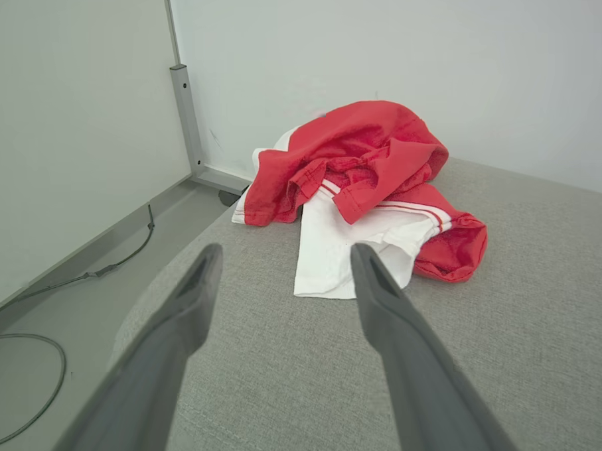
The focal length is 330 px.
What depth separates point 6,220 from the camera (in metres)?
0.498

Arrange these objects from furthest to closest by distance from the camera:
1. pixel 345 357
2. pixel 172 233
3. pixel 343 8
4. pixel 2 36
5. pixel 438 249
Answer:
1. pixel 172 233
2. pixel 343 8
3. pixel 2 36
4. pixel 438 249
5. pixel 345 357

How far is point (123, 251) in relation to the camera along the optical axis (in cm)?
75.6

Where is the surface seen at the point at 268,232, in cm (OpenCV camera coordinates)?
(-3.6, 0.7, 35.2)

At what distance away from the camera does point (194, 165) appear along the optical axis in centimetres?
90.0

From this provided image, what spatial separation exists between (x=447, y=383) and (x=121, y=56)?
769 mm

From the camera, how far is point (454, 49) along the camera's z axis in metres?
0.555

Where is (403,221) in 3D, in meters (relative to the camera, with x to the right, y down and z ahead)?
(0.088, -0.004, 0.283)

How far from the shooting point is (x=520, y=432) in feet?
0.705

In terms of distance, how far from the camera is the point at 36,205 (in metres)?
0.537

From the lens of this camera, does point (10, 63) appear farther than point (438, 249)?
Yes

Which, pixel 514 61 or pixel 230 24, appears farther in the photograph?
pixel 230 24

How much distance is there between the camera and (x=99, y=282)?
67.4cm

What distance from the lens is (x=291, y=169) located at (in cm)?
32.1

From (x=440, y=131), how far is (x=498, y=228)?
0.355m

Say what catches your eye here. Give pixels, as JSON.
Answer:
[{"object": "loose black cable", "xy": [150, 222]}]

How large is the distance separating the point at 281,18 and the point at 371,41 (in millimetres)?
193

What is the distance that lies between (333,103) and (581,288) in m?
0.552
